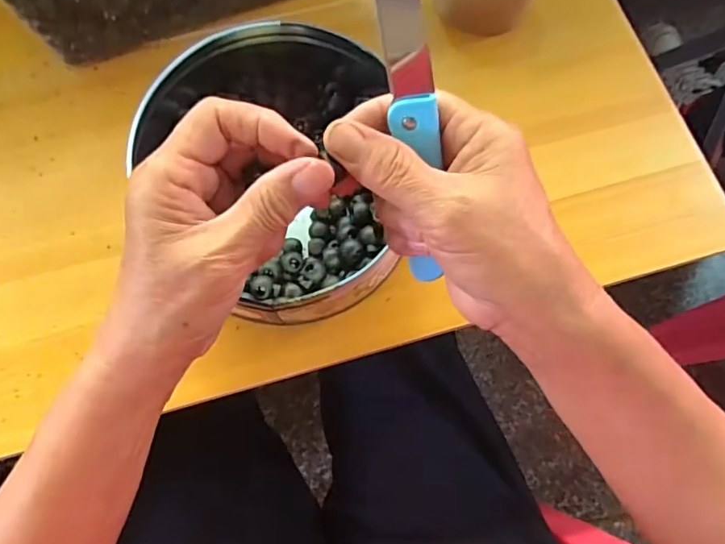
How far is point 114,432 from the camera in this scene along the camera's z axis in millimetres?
233

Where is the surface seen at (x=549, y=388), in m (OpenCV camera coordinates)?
(0.091, 0.057, 0.257)

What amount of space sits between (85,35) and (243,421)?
34.9 centimetres

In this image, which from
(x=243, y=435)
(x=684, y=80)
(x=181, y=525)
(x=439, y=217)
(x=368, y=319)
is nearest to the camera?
(x=439, y=217)

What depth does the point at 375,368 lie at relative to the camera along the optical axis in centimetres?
52.8

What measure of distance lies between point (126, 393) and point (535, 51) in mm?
413

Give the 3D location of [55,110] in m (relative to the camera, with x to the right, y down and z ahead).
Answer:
(-0.245, -0.129, 0.410)

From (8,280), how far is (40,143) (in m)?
0.112

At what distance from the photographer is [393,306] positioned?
0.375m

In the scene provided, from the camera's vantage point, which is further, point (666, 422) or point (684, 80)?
point (684, 80)

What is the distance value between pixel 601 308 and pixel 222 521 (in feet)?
1.205

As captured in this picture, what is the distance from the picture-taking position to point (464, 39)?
44.7 centimetres

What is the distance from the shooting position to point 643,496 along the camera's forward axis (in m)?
0.277

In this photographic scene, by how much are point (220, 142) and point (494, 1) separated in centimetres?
30.9

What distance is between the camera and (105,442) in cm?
23.2

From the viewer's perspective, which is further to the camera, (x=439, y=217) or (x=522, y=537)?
(x=522, y=537)

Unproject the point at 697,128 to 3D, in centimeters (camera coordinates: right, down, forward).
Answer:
(54.2, -23.3, 87.1)

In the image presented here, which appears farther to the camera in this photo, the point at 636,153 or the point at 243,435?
the point at 243,435

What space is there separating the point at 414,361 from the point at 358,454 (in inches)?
4.13

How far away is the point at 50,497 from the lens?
0.734ft

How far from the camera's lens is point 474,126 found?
230 mm

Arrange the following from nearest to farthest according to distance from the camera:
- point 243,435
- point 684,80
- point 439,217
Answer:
point 439,217 < point 243,435 < point 684,80

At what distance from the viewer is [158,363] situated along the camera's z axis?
0.227 metres
